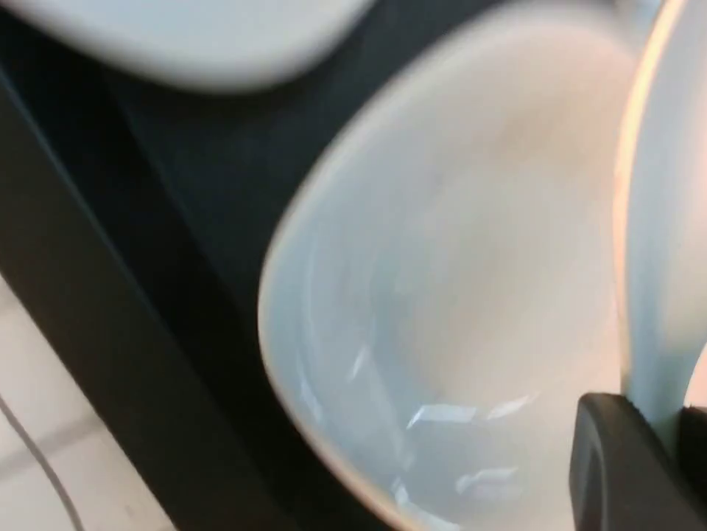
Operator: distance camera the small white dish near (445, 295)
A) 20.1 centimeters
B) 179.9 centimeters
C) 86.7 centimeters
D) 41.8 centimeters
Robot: A)
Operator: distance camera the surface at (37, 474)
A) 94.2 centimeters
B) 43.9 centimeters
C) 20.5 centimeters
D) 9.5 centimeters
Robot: C)
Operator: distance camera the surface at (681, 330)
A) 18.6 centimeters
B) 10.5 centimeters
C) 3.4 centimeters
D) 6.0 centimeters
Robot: B)
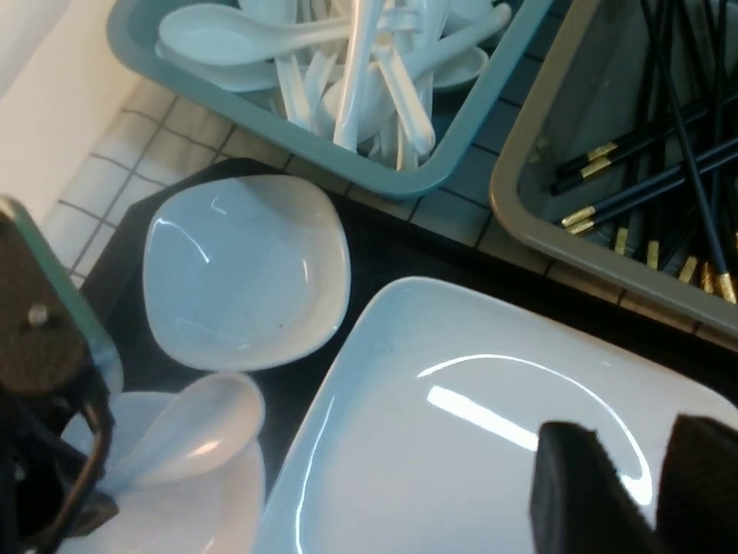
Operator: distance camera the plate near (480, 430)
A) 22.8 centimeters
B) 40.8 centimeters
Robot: B)
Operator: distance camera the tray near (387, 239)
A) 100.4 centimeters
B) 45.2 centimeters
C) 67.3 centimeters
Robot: B)
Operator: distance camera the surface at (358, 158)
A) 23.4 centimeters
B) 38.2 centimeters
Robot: B)
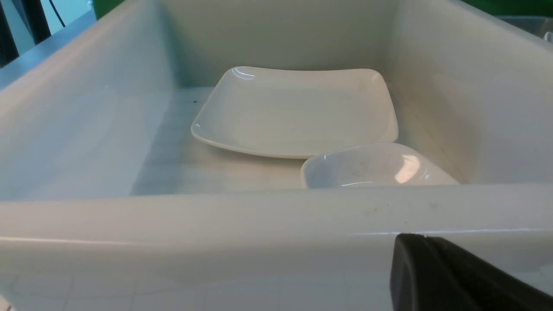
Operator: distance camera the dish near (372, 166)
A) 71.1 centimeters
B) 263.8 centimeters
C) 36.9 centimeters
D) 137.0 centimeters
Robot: C)
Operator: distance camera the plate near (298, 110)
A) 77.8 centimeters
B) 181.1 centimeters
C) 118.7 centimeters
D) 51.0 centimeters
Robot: D)
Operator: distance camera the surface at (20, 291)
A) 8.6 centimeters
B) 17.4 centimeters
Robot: B)
